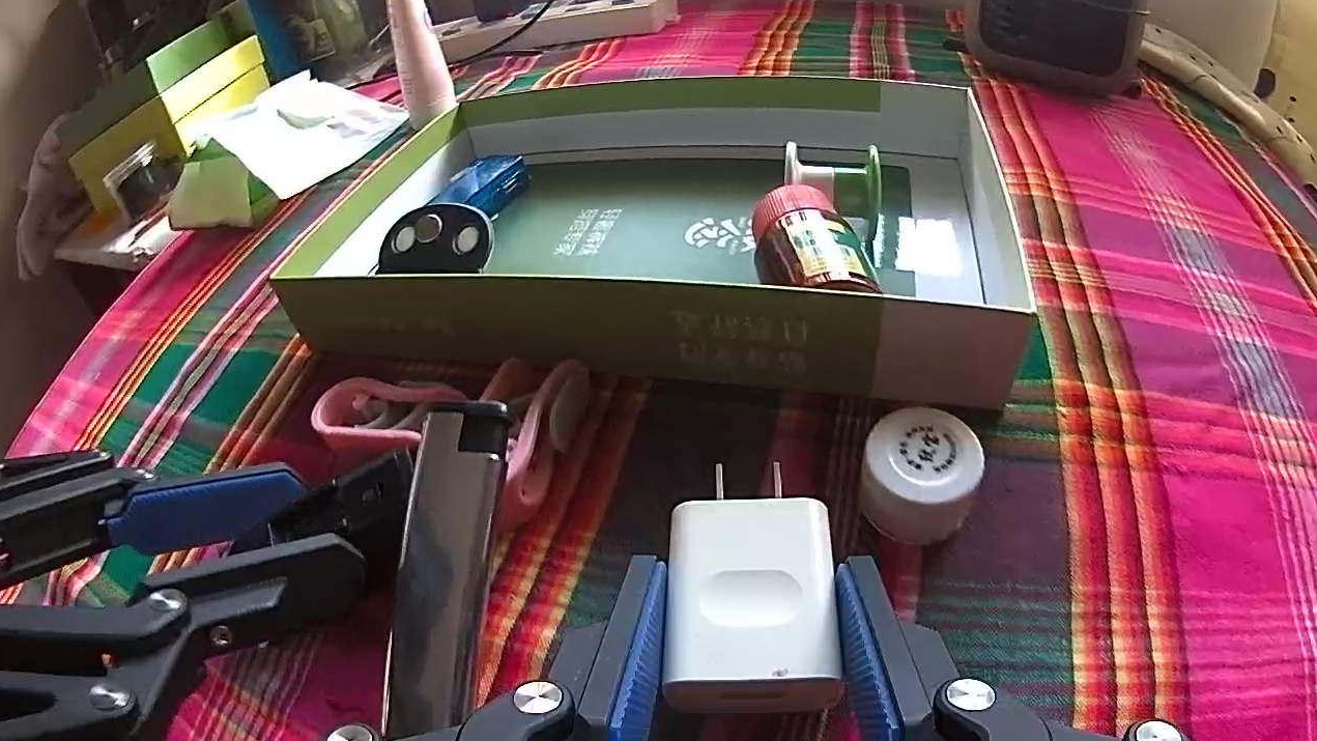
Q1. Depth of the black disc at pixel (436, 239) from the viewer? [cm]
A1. About 19.9cm from the camera.

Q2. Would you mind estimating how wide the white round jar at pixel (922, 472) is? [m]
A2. Best guess: 0.026m.

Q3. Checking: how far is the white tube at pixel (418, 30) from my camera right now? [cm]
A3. Close to 29.0cm.

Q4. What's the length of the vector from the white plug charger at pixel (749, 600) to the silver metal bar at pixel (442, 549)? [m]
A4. My estimate is 0.065m.

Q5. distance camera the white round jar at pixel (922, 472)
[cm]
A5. I'd estimate 13.1cm.

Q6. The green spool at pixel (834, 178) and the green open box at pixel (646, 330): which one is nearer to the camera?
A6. The green open box is closest.

